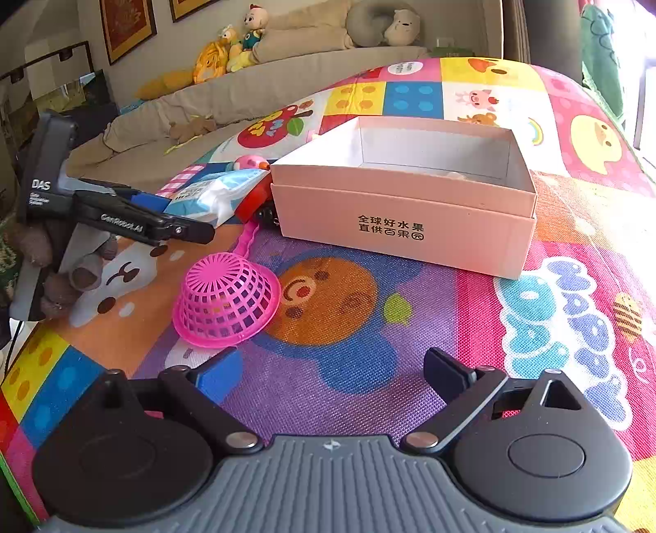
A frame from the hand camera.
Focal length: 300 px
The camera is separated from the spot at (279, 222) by 0.258 m.
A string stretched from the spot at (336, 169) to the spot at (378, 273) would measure 0.079 m.
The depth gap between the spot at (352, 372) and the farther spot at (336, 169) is 0.040 m.
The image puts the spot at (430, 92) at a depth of 0.431 m.
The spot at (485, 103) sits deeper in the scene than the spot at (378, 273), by 0.179 m.
